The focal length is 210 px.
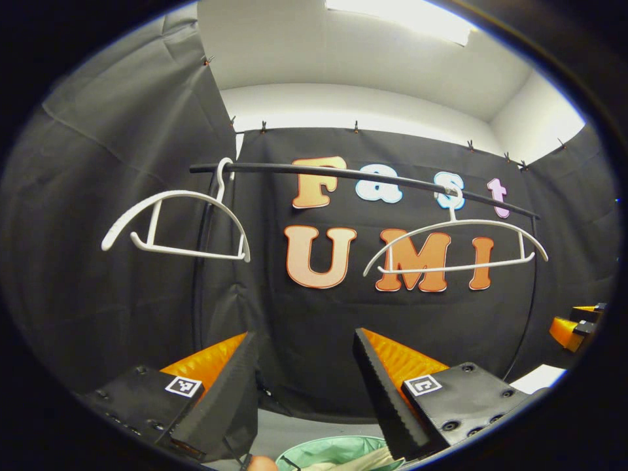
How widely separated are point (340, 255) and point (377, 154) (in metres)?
0.650

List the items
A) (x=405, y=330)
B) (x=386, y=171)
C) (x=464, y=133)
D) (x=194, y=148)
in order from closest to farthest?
(x=194, y=148) → (x=405, y=330) → (x=386, y=171) → (x=464, y=133)

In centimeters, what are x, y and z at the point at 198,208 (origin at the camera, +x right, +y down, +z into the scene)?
(-42.1, -11.5, 67.7)

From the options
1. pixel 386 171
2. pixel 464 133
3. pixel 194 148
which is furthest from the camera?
pixel 464 133

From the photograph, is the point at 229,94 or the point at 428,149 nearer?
the point at 428,149

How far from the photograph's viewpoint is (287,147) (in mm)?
1079

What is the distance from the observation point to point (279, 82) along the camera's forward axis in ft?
5.534

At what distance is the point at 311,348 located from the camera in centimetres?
83.1

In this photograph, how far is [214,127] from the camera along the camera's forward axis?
71.6 centimetres

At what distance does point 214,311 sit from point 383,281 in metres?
0.720

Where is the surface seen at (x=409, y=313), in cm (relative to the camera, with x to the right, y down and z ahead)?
(42.4, 38.2, 79.1)

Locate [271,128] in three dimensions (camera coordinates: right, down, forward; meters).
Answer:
(-0.264, -0.779, 1.157)

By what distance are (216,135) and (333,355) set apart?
1.241 meters

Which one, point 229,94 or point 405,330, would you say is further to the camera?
point 229,94

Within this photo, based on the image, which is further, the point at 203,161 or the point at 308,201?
the point at 308,201

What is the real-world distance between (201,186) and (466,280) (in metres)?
1.231

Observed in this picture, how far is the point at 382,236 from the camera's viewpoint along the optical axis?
88.1 centimetres

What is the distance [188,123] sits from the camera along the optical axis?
51.7 centimetres

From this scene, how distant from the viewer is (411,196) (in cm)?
91.3

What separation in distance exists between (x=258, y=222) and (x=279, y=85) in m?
1.885

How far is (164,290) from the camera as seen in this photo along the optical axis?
18.50 inches

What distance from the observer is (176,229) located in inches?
21.62

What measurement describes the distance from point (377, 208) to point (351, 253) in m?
0.265
